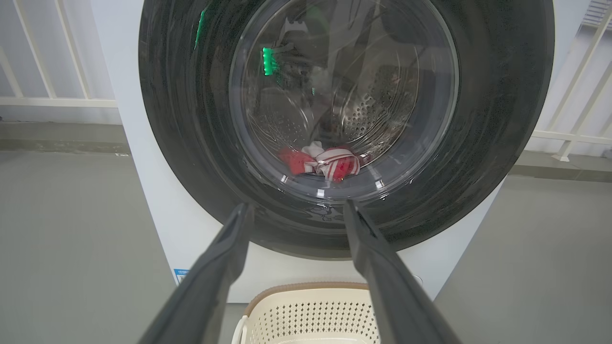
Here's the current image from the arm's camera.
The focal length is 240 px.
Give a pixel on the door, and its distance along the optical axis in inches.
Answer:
(497,120), 10.6 inches
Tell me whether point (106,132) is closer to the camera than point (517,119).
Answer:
No.
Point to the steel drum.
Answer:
(365,117)
